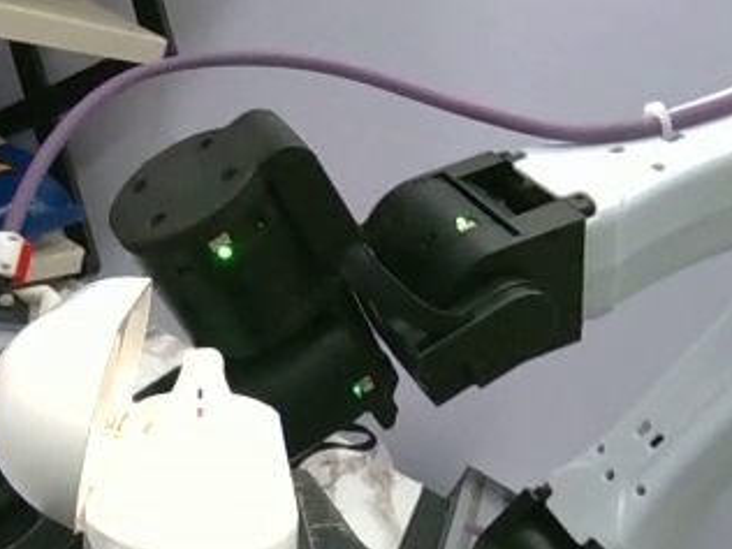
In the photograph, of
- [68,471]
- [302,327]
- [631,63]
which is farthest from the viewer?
[631,63]

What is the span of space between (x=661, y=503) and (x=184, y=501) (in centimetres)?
42.6

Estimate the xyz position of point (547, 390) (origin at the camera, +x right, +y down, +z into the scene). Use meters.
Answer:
(0.158, 0.104, 0.821)

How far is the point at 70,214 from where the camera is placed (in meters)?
0.75

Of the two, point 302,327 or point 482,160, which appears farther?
point 482,160

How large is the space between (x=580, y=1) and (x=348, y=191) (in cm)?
23.1

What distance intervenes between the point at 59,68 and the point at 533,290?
2.063 ft

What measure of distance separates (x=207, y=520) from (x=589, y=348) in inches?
29.39

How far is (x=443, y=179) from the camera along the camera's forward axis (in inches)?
14.74

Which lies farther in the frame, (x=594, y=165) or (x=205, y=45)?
(x=205, y=45)

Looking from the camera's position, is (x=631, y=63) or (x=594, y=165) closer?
(x=594, y=165)

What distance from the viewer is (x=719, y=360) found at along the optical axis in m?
0.48

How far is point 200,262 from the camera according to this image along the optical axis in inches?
11.40

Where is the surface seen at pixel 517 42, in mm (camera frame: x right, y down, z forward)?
(116, -180, 762)

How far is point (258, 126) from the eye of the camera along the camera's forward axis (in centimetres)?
31.0

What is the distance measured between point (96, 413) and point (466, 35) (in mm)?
703

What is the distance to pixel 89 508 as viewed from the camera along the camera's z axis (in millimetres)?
96

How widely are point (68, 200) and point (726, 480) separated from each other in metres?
0.54

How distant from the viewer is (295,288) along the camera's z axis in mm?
314

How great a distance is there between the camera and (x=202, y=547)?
0.285ft

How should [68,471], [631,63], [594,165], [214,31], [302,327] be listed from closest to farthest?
[68,471] < [302,327] < [594,165] < [631,63] < [214,31]

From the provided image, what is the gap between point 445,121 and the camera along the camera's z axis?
0.78 metres

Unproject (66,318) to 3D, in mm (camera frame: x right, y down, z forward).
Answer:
(-40, 6, 118)
